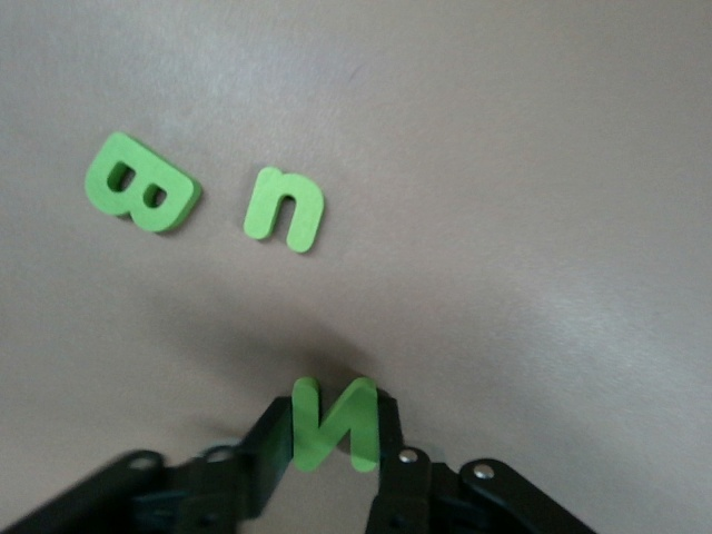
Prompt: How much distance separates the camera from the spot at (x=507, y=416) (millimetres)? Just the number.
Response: 161

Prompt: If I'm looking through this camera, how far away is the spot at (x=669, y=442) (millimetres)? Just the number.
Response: 166

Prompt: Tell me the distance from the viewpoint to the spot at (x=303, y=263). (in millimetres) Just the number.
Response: 149

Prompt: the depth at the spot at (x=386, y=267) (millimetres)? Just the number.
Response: 151

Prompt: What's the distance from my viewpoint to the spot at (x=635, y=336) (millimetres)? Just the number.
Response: 160

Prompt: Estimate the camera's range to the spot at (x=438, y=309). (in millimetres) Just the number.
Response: 154

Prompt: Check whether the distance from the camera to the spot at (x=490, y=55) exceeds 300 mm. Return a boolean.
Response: False

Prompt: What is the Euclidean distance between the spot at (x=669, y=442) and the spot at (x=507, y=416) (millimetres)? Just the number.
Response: 66

